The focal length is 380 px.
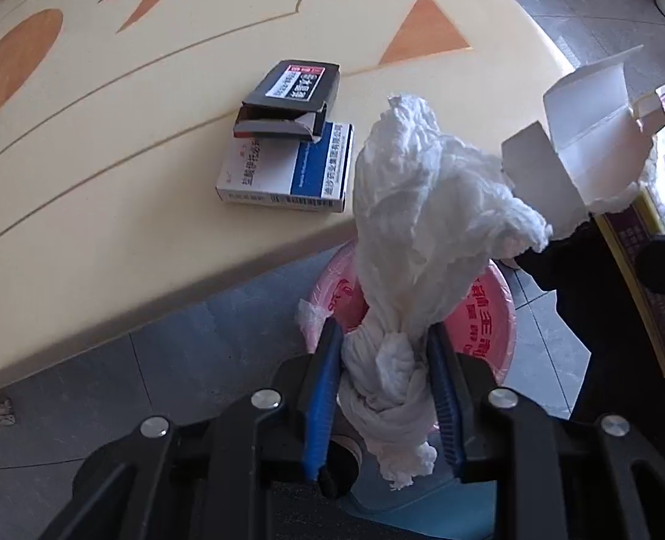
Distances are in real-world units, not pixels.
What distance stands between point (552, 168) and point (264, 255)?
196mm

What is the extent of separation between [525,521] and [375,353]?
0.068 m

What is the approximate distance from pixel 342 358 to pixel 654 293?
9.6 centimetres

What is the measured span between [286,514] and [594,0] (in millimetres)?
1851

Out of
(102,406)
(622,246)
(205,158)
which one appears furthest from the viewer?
(102,406)

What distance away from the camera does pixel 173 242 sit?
249 millimetres

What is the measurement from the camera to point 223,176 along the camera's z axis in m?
0.234

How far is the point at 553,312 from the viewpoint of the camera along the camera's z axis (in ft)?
2.299

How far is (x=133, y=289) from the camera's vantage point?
0.794 ft

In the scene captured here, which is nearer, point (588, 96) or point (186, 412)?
point (588, 96)

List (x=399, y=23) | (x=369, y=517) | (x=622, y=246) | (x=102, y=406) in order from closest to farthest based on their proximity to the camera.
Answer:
(x=622, y=246)
(x=399, y=23)
(x=369, y=517)
(x=102, y=406)

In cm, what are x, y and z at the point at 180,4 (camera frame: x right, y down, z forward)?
(-17.6, -27.5, 30.5)

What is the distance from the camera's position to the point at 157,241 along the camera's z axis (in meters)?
0.249

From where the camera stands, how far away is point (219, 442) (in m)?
0.068

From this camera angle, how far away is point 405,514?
1.373ft

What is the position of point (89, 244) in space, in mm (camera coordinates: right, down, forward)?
(-191, -15, 249)

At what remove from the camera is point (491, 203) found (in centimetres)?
8.7

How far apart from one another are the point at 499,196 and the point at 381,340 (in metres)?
0.053

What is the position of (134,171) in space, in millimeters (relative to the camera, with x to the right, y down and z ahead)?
(-160, -73, 261)

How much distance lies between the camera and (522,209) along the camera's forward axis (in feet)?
0.277

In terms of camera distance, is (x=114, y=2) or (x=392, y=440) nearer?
(x=392, y=440)

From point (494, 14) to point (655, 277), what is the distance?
0.370m

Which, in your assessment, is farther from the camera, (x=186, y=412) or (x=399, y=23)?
(x=186, y=412)
